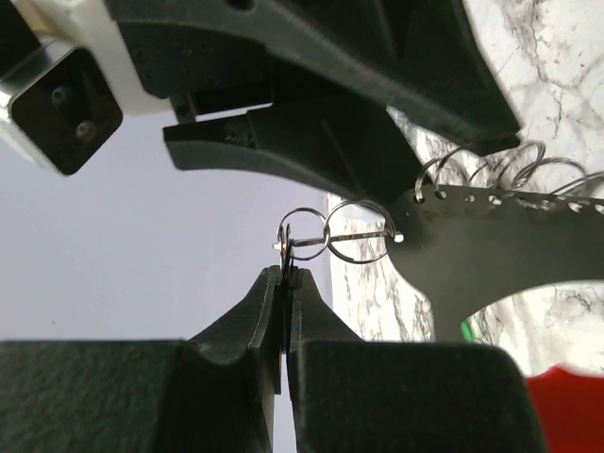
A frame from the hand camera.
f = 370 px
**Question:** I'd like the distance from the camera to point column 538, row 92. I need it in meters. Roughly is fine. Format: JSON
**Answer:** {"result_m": 0.31}

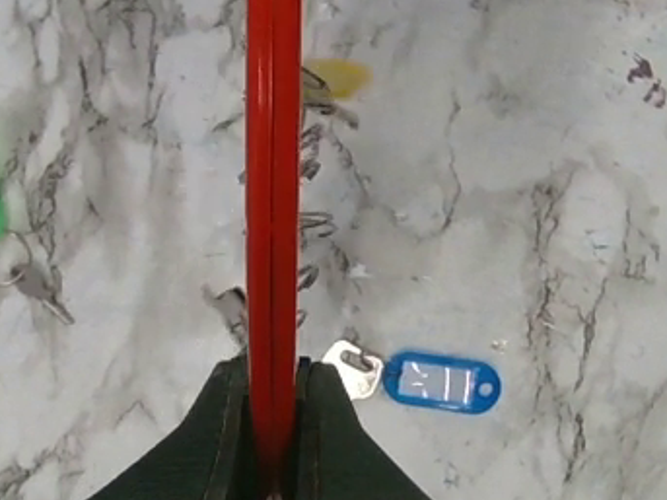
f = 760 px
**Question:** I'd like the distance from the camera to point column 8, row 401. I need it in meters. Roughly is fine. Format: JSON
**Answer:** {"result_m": 0.32}

